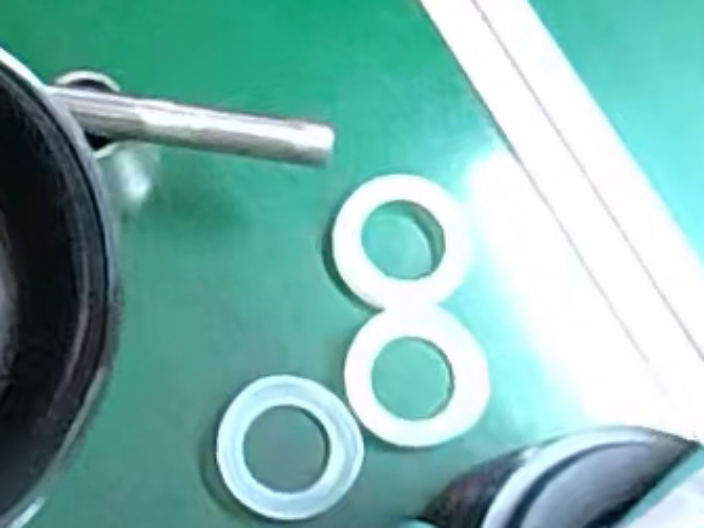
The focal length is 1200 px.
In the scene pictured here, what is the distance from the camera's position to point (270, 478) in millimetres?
500

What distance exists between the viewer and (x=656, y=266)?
1.882 ft

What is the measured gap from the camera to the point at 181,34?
0.584 m

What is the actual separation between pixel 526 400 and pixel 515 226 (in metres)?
0.081

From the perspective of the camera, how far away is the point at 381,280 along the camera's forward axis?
53.0 cm

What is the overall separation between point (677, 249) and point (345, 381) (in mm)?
173

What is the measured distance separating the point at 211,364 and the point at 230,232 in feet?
0.193

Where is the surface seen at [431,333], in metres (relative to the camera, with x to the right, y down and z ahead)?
(0.033, 0.030, 0.529)

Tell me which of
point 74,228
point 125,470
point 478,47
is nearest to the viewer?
point 74,228

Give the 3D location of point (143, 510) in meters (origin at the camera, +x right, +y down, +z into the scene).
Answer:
(-0.086, 0.103, 0.492)

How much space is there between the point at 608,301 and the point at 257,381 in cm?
16.5

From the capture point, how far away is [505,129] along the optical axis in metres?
0.581

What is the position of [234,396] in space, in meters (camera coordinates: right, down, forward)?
(-0.050, 0.056, 0.503)

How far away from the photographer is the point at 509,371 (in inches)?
20.94

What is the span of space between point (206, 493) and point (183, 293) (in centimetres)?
8.5

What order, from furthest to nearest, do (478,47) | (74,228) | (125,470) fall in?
(478,47) > (125,470) > (74,228)

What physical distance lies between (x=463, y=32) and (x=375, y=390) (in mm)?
184

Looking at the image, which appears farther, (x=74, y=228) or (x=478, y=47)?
(x=478, y=47)

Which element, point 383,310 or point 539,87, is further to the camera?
point 539,87

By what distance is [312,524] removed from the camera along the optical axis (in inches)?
19.68

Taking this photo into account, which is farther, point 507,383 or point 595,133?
point 595,133

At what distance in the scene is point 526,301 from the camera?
548 mm

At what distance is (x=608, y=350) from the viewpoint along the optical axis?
1.801 ft
